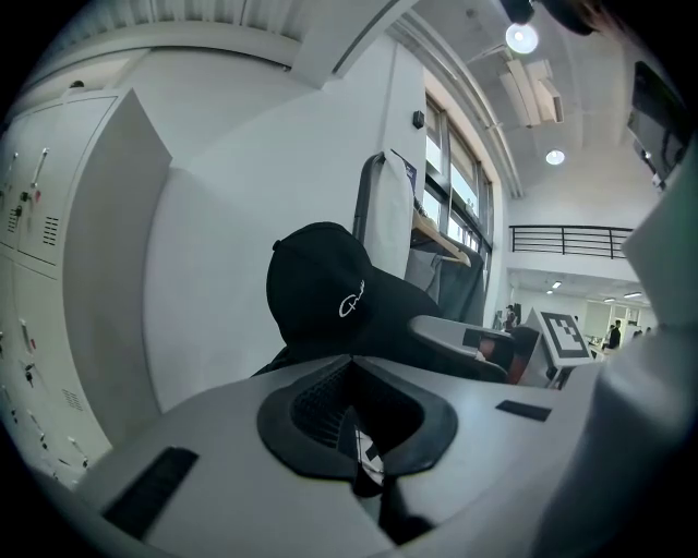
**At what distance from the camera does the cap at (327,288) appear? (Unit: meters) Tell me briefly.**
The camera sees the cap at (327,288) at a depth of 0.172 m.

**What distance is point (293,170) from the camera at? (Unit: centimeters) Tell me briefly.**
Measured from the camera, point (293,170) is 70.0 cm away.

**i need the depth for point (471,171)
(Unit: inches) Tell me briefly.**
Point (471,171) has a depth from the camera of 103.5 in.

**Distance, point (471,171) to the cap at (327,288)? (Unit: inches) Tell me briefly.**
A string stretched from point (471,171) to the cap at (327,288) would measure 165.9 in.

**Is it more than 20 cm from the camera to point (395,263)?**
Yes

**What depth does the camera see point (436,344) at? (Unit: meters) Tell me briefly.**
Point (436,344) is at a depth of 0.136 m.

